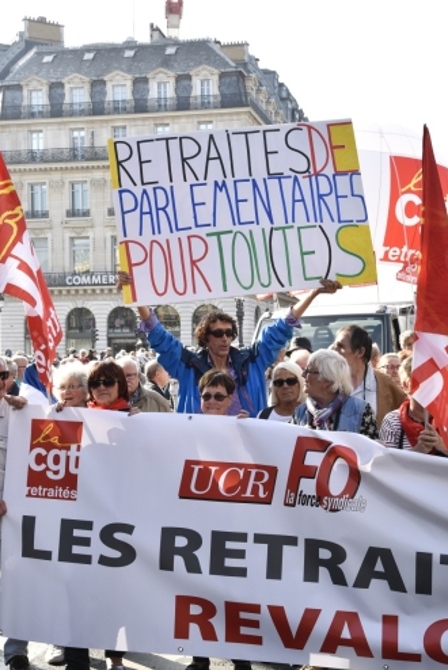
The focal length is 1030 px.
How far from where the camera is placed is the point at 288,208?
6446mm

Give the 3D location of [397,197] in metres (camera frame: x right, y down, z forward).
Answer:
(2.12, -1.69, 12.57)

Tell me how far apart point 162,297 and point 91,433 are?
1.14 metres

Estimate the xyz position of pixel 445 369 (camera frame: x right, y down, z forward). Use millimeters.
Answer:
(1061, 165, 4887)

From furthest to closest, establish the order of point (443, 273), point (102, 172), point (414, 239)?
point (102, 172)
point (414, 239)
point (443, 273)

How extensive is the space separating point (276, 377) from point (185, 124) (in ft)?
194

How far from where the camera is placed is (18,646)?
5.82 meters

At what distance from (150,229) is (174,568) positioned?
2228 mm

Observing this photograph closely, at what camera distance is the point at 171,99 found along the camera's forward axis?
64137 mm

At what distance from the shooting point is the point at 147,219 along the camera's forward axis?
21.3 ft

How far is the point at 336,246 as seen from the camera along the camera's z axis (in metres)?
6.30

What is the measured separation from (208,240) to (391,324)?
21.2 ft

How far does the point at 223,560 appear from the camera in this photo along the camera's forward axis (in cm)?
519

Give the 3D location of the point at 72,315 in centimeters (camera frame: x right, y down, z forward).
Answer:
(-954, -124, 6489)

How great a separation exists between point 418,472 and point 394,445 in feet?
1.49

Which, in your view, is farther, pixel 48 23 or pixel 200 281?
pixel 48 23

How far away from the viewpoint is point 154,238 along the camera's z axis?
6418 millimetres

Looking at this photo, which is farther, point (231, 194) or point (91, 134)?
point (91, 134)

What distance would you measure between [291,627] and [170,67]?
205 feet

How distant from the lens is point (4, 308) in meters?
65.2

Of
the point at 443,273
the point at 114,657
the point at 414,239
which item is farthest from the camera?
the point at 414,239

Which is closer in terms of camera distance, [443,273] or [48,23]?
[443,273]

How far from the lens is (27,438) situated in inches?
223
